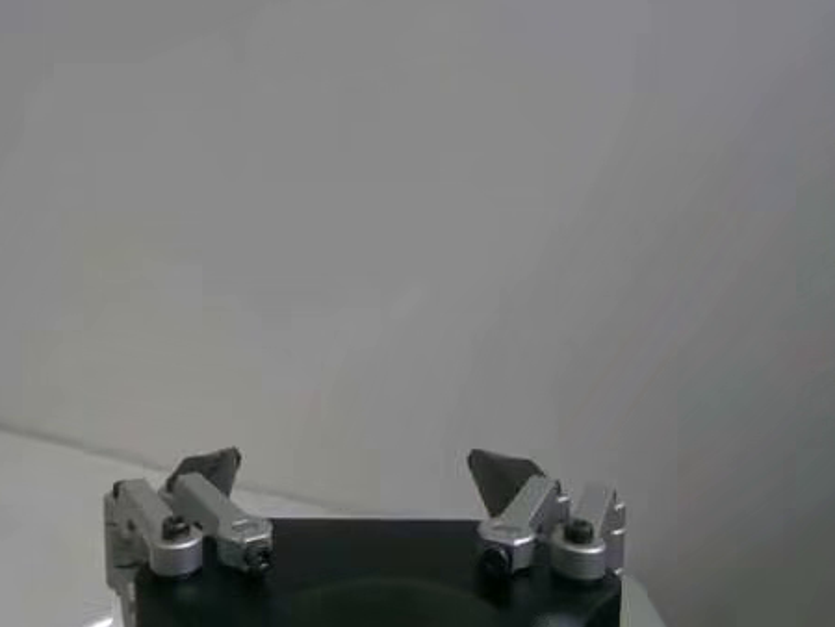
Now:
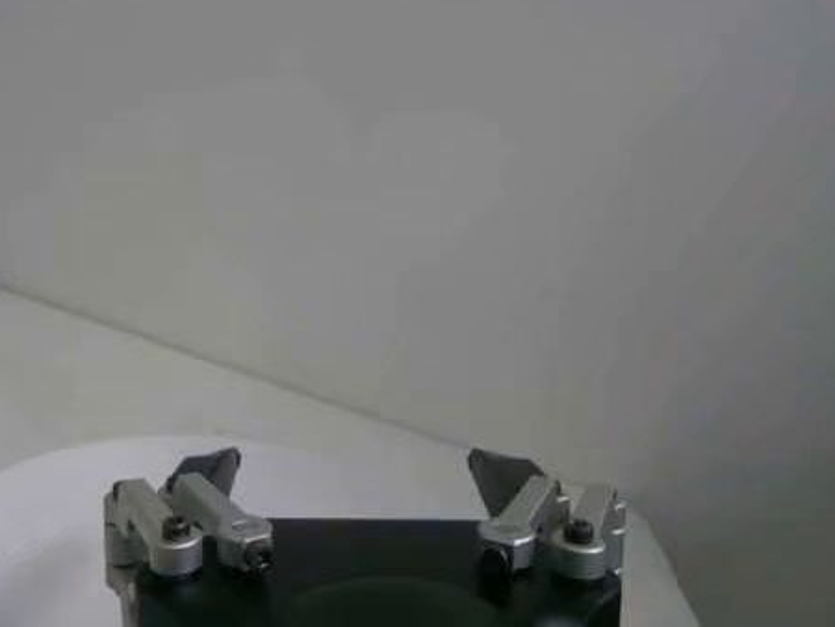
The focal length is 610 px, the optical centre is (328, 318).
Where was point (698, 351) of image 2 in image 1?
[676, 419]
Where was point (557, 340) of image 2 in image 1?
[539, 422]
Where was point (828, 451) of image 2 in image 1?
[815, 501]
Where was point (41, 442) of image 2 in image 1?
[48, 611]
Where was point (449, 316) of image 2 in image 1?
[433, 410]
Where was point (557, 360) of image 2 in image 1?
[542, 441]
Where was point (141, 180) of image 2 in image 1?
[120, 311]
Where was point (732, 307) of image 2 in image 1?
[701, 374]
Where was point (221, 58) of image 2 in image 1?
[183, 190]
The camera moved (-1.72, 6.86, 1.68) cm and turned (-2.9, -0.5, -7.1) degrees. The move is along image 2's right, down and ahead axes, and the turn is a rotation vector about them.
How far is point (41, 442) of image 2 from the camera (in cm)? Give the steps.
In image 1: (48, 611)
Lens distortion: small
Corrected for the turn = (48, 611) rotated by (2.9, 0.5, 7.1) degrees = (29, 538)
Parallax in y = 538 - 442 = 96 px
Pixels from centre = 538 - 318 = 220 px
Depth = (focal length × move down - pixels from centre × move ahead) / parallax = (610 × 6.86 - 220 × 1.68) / 96 = (4184.6 - 369.6) / 96 = 3815 / 96 = 39.7 cm
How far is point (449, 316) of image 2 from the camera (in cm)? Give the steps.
In image 1: (433, 410)
Lens distortion: small
Corrected for the turn = (433, 410) rotated by (2.9, 0.5, 7.1) degrees = (428, 391)
Parallax in y = 391 - 316 = 75 px
Pixels from centre = 391 - 318 = 73 px
Depth = (focal length × move down - pixels from centre × move ahead) / parallax = (610 × 6.86 - 73 × 1.68) / 75 = (4184.6 - 122.64) / 75 = 4061.96 / 75 = 54.2 cm
